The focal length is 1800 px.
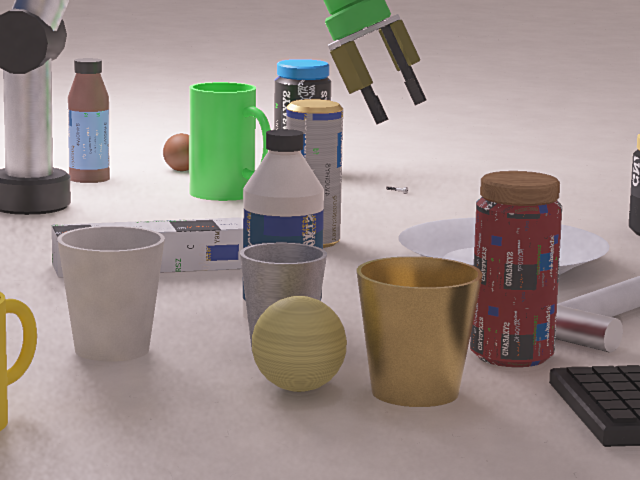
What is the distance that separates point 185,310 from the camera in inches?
58.19

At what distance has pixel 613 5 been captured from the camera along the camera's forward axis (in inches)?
149.04

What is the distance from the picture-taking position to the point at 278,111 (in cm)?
198.4

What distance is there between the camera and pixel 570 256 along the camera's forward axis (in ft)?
5.41

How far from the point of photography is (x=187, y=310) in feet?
4.85

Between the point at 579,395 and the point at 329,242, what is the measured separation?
491 mm

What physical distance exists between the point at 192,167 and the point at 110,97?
64.7 centimetres

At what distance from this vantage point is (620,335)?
1.40 metres

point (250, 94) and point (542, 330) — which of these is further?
point (250, 94)

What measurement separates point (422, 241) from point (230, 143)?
295mm

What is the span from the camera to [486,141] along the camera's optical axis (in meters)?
2.24

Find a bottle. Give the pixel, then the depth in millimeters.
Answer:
(88, 124), 1937 millimeters

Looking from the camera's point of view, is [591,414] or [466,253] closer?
[591,414]

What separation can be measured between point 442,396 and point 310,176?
0.837 feet

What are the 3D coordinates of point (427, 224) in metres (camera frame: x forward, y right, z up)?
(1.699, 0.102, 0.015)

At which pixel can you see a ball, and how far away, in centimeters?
[299,343], 124.5 centimeters

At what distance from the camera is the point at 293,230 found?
1.42 m

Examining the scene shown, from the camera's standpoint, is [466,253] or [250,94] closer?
[466,253]

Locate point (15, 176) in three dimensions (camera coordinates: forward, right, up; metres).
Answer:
(1.808, -0.306, 0.064)
